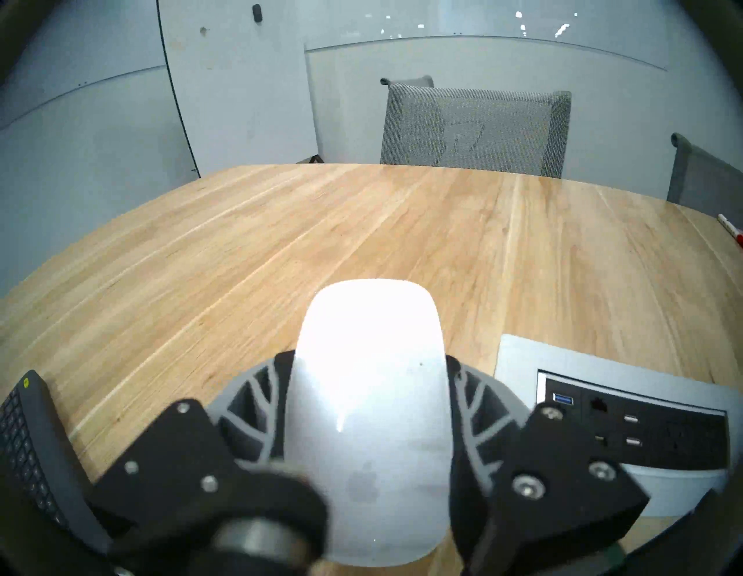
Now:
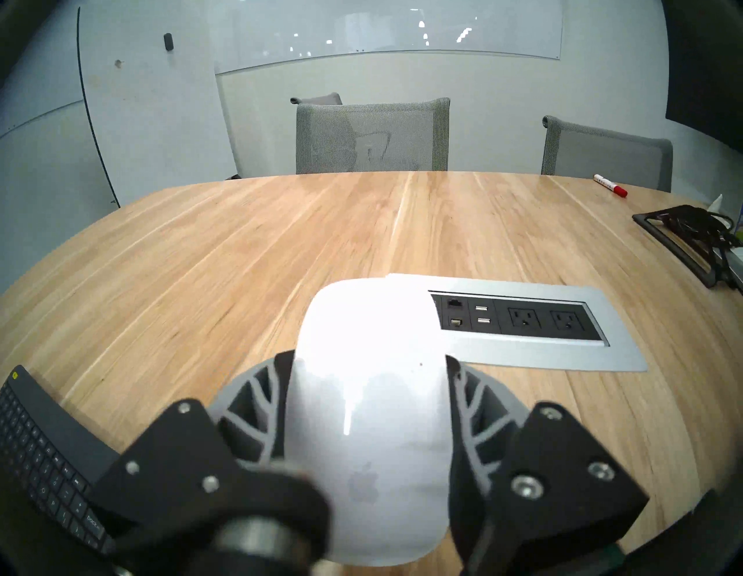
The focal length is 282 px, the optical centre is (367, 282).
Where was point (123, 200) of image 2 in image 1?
[203, 170]
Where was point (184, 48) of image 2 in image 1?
[273, 21]
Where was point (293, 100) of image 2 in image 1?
[383, 81]
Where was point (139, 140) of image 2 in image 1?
[223, 112]
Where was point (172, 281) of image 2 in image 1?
[224, 289]
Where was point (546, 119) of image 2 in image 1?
[675, 136]
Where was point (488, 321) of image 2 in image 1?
[638, 442]
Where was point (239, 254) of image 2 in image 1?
[306, 264]
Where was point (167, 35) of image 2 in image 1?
[256, 6]
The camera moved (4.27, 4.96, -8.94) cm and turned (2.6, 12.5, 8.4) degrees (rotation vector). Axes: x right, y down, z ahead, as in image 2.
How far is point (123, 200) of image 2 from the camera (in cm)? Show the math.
In image 1: (203, 170)
Lens distortion: too large to triangulate
Estimated depth ≈ 156.8 cm
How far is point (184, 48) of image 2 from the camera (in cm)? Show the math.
In image 1: (273, 21)
Lens distortion: too large to triangulate
Estimated depth ≈ 169.2 cm
